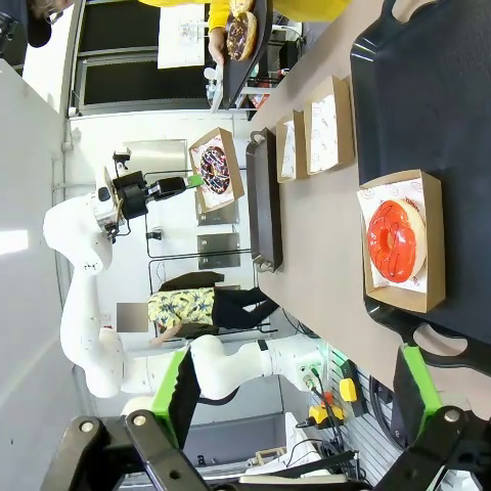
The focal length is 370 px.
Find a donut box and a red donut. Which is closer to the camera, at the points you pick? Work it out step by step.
Donut box: at (212, 153), depth ≈ 67.2 cm
Red donut: at (396, 227), depth ≈ 39.4 cm
Comparison: 39.4 < 67.2
Closer to the camera: red donut
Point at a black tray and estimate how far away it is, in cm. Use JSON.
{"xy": [444, 84], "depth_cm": 33.4}
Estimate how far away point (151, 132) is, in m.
4.096
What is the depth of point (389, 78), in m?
0.427
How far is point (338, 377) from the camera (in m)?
0.993
